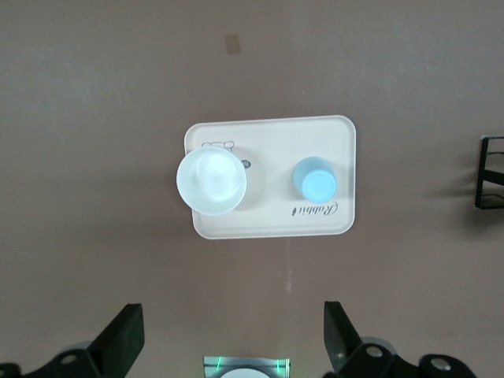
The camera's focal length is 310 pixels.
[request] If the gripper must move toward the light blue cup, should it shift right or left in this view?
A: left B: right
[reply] B: right
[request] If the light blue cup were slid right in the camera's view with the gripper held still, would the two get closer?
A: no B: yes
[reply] A: no
